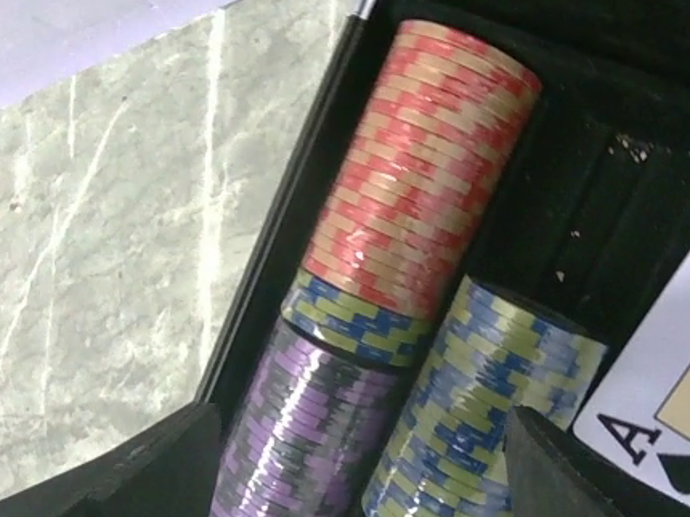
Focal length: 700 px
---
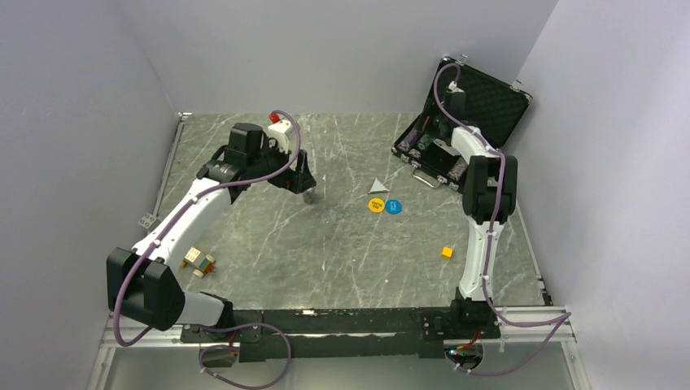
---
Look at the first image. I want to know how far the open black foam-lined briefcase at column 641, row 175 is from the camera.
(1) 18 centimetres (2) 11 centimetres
(1)
